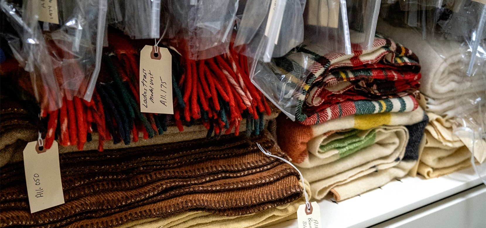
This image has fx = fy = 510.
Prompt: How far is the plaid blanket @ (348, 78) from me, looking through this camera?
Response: Somewhere near 38.6 in.

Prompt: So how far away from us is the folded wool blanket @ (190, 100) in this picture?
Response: About 33.4 in from the camera.

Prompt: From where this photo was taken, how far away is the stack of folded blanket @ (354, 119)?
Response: It's 40.3 in away.

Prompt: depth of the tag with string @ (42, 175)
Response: The tag with string @ (42, 175) sits about 31.8 in away.

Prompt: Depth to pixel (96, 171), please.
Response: It's 33.8 in away.

